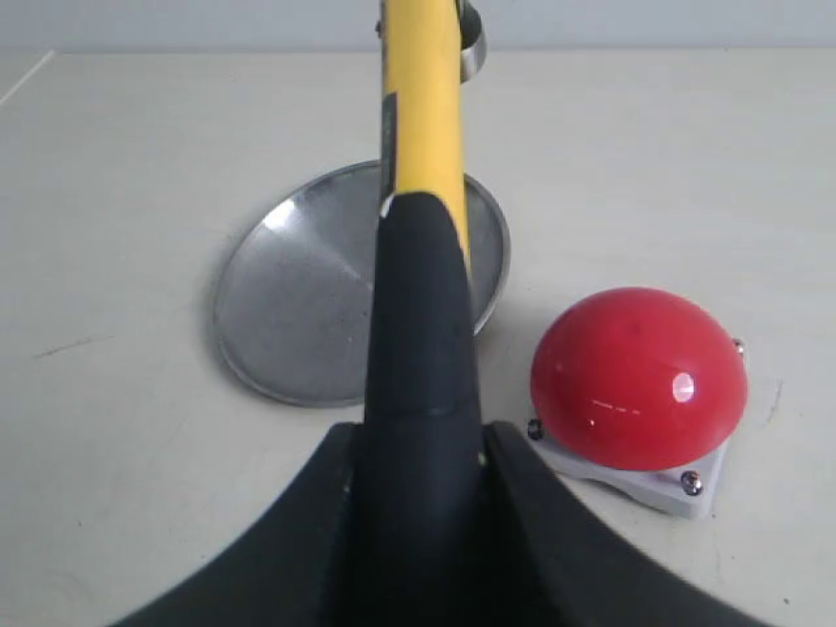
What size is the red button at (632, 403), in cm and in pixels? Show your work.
Real size ≈ 8.0 cm
Edges: (611, 467), (669, 293)
Apparent size = √((669 − 611)² + (467 − 293)²) = 183 px
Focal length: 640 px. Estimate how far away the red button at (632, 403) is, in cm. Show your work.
Distance from the camera = focal length × real size ÷ apparent size = 640 × 8.0 ÷ 183 = 28.0 cm
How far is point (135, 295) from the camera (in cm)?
49.1
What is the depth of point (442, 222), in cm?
11.2
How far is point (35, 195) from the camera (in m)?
0.622
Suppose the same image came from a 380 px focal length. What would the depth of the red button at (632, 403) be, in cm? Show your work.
Distance from the camera = focal length × real size ÷ apparent size = 380 × 8.0 ÷ 183 = 16.6 cm
